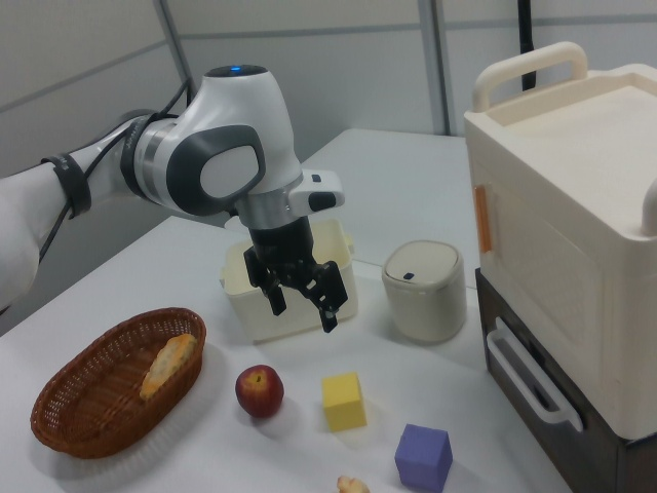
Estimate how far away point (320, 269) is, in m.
0.755
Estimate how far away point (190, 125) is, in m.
0.624
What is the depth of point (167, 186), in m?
0.617
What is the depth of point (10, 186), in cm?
56.8
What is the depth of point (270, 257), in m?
0.754
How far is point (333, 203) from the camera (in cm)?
73.2
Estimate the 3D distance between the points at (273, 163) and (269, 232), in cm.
9.1
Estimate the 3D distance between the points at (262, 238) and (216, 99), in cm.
18.0
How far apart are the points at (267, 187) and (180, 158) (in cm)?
11.9
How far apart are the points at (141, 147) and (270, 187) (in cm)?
14.4
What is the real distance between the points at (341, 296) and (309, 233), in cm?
8.9
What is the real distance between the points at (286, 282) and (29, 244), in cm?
34.8
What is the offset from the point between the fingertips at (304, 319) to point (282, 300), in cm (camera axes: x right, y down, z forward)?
-3.1, -2.5, 2.3
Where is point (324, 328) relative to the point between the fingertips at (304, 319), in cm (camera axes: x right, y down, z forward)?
2.8, 0.6, -3.9
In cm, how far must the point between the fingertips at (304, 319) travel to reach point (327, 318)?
5.7
